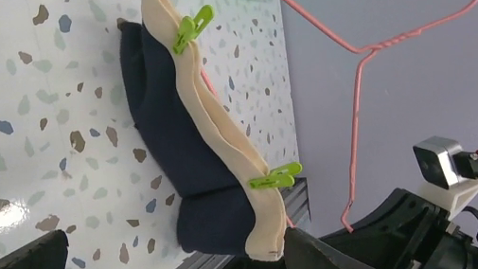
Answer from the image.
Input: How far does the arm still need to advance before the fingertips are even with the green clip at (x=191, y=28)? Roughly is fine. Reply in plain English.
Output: Around 8 inches forward.
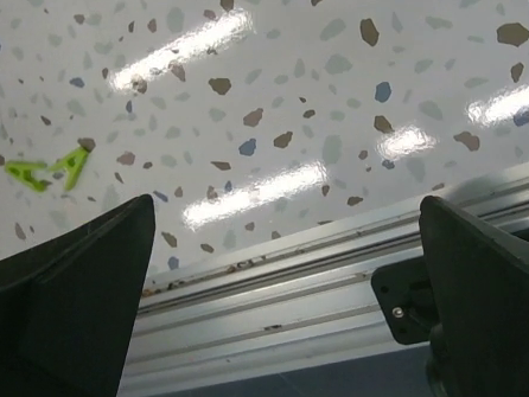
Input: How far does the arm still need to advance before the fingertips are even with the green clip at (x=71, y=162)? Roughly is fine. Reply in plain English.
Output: Around 8 inches forward.
